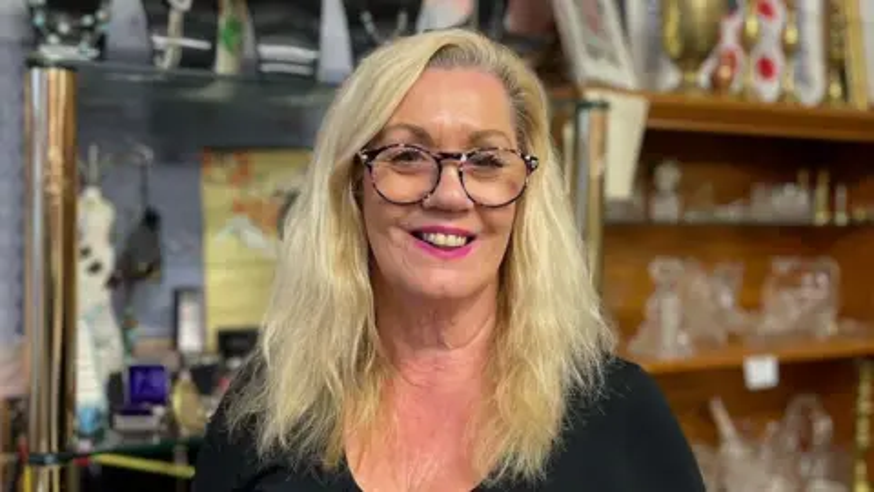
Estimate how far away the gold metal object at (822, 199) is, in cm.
267.2
